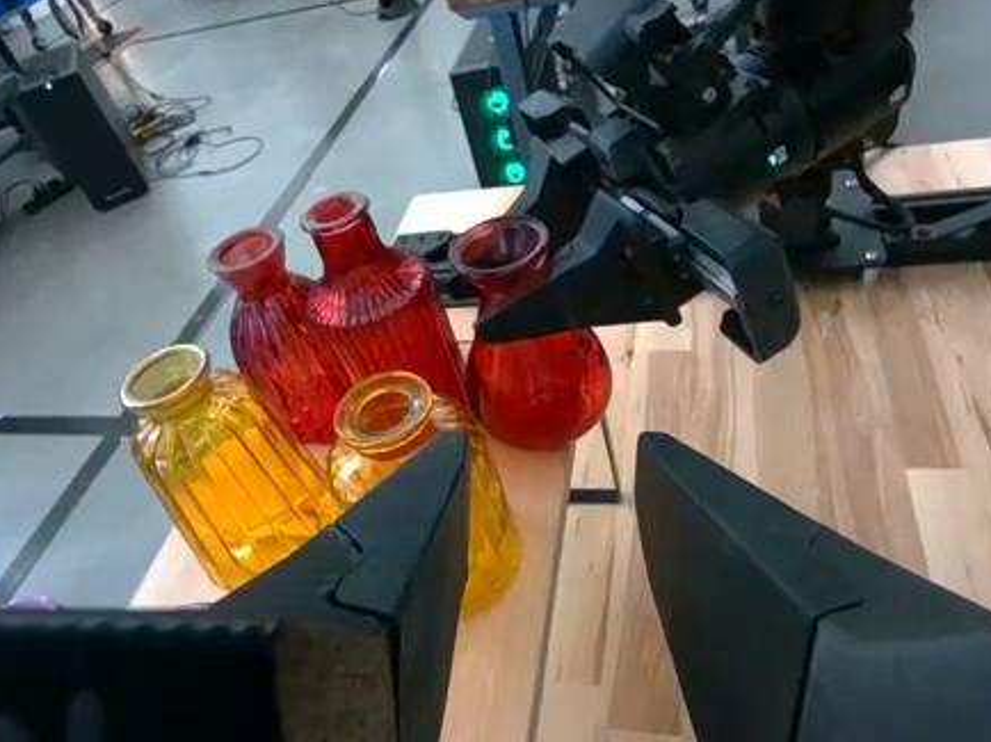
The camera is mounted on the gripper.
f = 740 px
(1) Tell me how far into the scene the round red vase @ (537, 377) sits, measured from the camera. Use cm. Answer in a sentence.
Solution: Looking through the camera, the round red vase @ (537, 377) is about 32.6cm away.
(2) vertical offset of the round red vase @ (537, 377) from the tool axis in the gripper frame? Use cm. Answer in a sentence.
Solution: The gripper's vertical error to the round red vase @ (537, 377), expressed in its own frame, is 7.2cm down.
